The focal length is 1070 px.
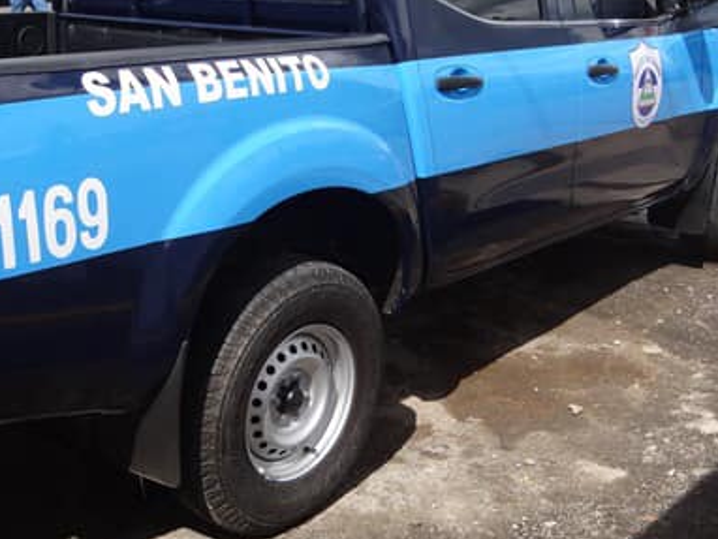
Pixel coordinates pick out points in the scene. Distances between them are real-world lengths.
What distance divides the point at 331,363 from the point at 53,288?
3.88 feet

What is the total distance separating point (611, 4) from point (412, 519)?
2.36m

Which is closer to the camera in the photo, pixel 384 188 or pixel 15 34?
pixel 384 188

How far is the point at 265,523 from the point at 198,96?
133 cm

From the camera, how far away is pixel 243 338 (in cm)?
301

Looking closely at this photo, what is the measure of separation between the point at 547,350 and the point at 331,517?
66.0 inches

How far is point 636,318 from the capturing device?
520 cm

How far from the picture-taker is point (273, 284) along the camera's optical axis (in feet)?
10.2

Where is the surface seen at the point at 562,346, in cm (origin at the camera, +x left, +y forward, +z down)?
(-90, 486, 34)

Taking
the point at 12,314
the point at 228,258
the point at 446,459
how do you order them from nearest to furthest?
the point at 12,314 → the point at 228,258 → the point at 446,459

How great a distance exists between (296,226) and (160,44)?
1175mm

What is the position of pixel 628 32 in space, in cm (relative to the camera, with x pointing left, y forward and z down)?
(-114, 459, -100)

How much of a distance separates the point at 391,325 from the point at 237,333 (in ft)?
7.15

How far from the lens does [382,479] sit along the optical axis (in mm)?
3712

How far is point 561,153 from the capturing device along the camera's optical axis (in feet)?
13.9

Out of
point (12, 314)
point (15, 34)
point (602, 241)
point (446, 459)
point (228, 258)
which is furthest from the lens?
point (602, 241)

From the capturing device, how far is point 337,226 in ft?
11.6

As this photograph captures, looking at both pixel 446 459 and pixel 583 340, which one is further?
pixel 583 340

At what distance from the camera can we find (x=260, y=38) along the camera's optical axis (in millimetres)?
3817

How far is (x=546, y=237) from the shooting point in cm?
439

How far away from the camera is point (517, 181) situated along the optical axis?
4.02 meters

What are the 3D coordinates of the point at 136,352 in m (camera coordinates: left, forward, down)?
(0.58, 2.76, 0.22)

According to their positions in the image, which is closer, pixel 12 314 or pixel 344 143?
pixel 12 314
